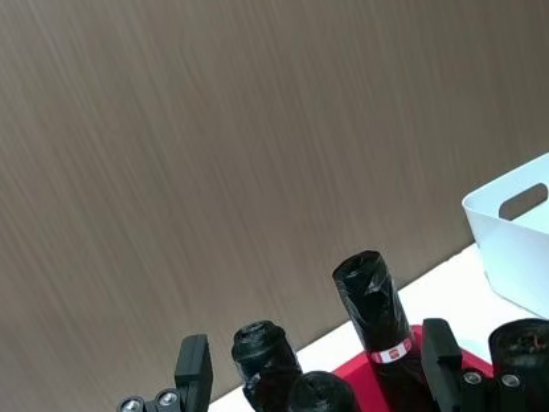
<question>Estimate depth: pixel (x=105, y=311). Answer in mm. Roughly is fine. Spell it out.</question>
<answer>five hundred twenty-four millimetres</answer>
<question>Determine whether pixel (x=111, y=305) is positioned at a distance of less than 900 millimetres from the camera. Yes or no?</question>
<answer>yes</answer>
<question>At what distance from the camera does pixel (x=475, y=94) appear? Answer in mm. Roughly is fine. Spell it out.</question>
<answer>six hundred sixty-one millimetres</answer>
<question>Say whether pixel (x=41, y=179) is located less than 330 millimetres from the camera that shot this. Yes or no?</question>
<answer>no</answer>
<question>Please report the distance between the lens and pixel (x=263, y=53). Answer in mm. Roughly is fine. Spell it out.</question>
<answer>five hundred forty millimetres</answer>
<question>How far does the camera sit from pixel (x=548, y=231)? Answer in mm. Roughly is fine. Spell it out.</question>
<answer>six hundred twenty-two millimetres</answer>
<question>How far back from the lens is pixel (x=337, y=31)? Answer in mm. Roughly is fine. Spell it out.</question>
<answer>five hundred sixty-eight millimetres</answer>
